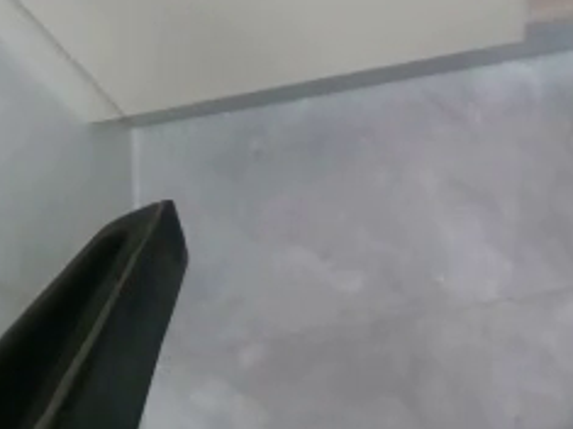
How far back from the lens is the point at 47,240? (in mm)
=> Maybe 692 mm.
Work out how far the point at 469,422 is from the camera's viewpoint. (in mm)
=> 718 mm, roughly.
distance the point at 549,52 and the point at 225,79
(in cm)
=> It comes to 34.3 cm.
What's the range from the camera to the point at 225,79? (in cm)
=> I'd estimate 75.2 cm.
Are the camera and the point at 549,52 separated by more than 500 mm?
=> yes
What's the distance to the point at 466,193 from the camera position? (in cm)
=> Roughly 79.5 cm from the viewpoint.
